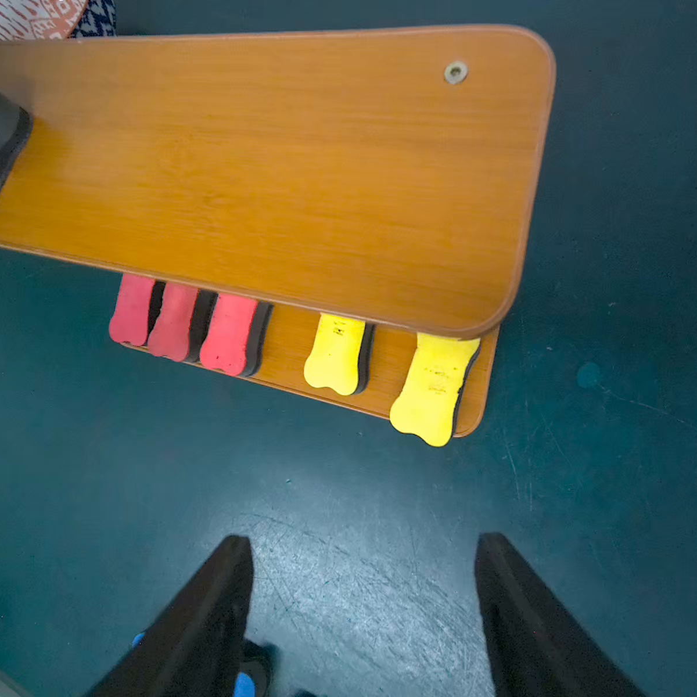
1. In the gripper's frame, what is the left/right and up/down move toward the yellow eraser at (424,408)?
0.039 m to the right / 0.047 m down
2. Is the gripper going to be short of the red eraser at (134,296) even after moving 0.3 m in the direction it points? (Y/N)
N
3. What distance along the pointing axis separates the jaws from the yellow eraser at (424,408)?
about 0.128 m
